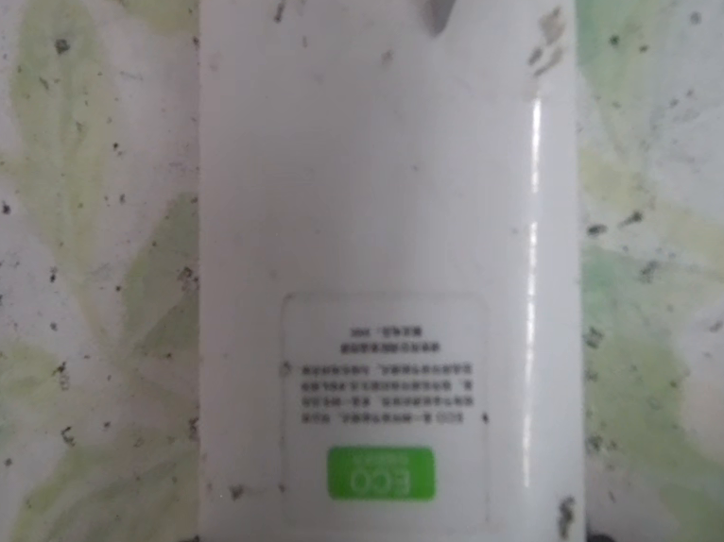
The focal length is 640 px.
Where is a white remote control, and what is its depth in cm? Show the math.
Location: (385, 221)
Endpoints: (201, 254), (581, 253)
Apparent size = sqrt((581 - 201)^2 + (254 - 253)^2) = 380 px
Physical size ≈ 5.4 cm
Depth = focal length * physical size / apparent size = 640 * 5.4 / 380 = 9.1 cm
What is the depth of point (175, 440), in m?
0.12
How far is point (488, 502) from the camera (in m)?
0.09
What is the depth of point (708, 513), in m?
0.09
